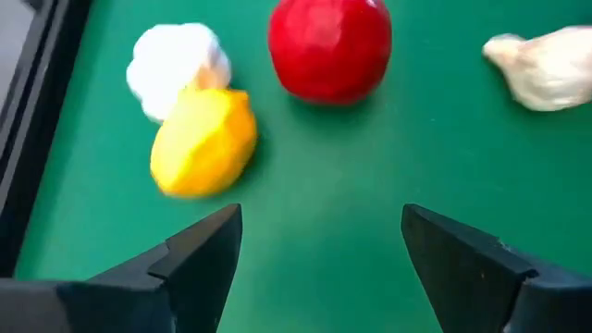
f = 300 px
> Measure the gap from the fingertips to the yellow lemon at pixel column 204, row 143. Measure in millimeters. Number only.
83
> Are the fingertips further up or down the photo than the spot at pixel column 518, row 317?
Up
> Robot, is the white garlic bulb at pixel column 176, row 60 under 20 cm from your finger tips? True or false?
True
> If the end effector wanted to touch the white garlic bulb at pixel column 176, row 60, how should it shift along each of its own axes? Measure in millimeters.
left by 80, up by 56, forward by 84
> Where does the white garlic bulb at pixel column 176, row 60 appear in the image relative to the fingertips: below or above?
Above
